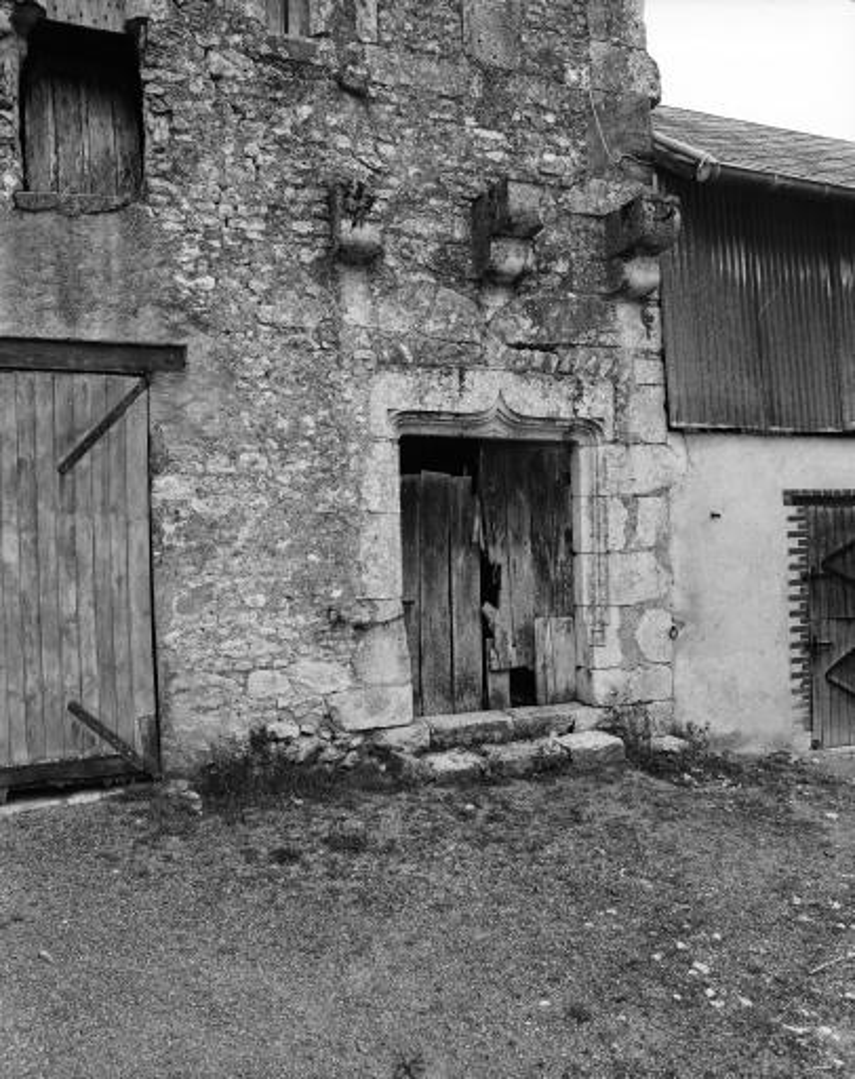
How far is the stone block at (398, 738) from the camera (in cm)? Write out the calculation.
Edges: (373, 744), (430, 730)
Physical size ≈ 34.9 cm
Size in the image = √((430 − 373)² + (744 − 730)²) = 59 px
Focal length ≈ 940 px
Depth = focal length × physical size / size in the image = 940 × 34.9 / 59 = 556.0 cm
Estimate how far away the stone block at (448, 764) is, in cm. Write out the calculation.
Edges: (424, 769), (483, 764)
Physical size ≈ 34.2 cm
Size in the image = √((483 − 424)² + (769 − 764)²) = 59 px
Depth = focal length × physical size / size in the image = 940 × 34.2 / 59 = 544.9 cm
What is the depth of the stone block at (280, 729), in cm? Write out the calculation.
Edges: (266, 730), (299, 730)
Physical size ≈ 19.1 cm
Size in the image = 299 − 266 = 33 px
Depth = focal length × physical size / size in the image = 940 × 19.1 / 33 = 544.1 cm
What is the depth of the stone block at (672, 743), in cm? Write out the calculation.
Edges: (650, 742), (690, 746)
Physical size ≈ 26.2 cm
Size in the image = √((690 − 650)² + (746 − 742)²) = 40 px
Depth = focal length × physical size / size in the image = 940 × 26.2 / 40 = 615.7 cm
